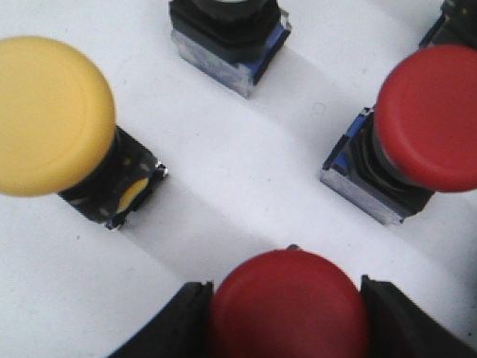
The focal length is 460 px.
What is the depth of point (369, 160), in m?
0.15
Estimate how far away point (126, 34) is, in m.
0.19
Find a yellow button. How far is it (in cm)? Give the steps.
Pixel: (47, 101)
Endpoints: (48, 39), (48, 192)
Apparent size = 192 - 39 = 153 px
True size ≈ 3.6 cm
Distance from the camera = focal length · true size / apparent size = 460 · 3.6 / 153 = 10.8 cm
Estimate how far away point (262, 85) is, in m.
0.19
